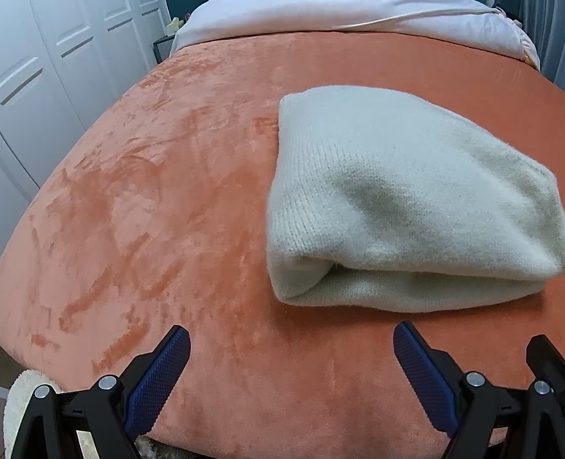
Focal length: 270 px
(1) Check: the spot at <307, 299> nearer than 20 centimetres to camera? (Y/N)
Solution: Y
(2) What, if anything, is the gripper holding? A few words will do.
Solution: Nothing, it's empty
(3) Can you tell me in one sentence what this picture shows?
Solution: A folded, fluffy whitish cloth lies on a bed with an orange plush cover, with white paneled doors to the left and black gripper fingers with blue pads in the foreground.
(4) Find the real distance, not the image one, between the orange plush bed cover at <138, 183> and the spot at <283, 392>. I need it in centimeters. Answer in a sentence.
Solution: They're about 28.0 centimetres apart.
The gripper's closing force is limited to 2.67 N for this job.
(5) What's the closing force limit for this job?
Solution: The closing force limit is 2.67 N.
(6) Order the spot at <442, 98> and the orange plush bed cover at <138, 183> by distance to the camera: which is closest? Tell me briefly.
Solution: Going with the orange plush bed cover at <138, 183>.
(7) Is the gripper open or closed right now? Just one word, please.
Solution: Open
